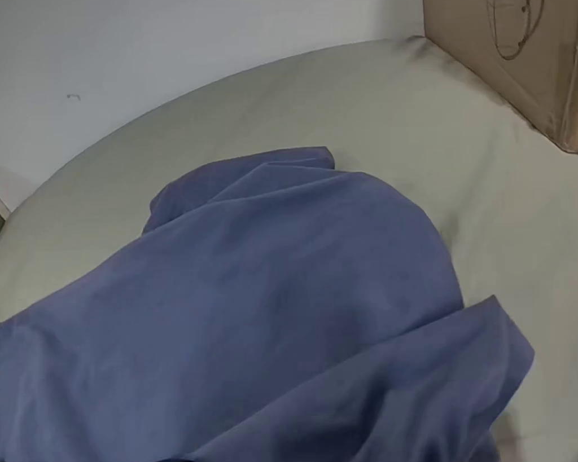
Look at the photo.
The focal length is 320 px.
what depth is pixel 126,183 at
approximately 441 millimetres

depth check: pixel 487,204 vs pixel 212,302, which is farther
pixel 212,302

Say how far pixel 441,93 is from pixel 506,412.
approximately 370 millimetres

